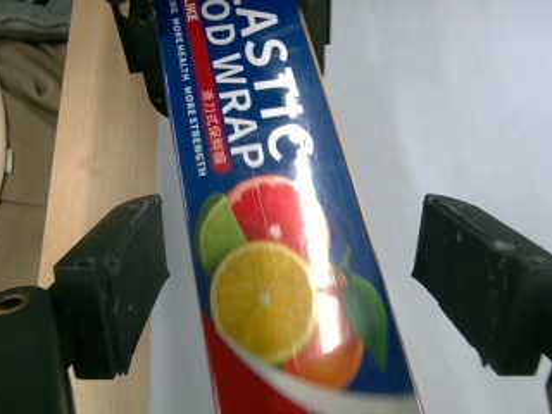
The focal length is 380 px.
the box located at (285, 259) depth (centimeters): 10
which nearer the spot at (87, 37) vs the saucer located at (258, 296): no saucer in this image
the spot at (304, 371) camera distance (centimeters): 9
distance camera to the spot at (457, 88) (centimeters): 24
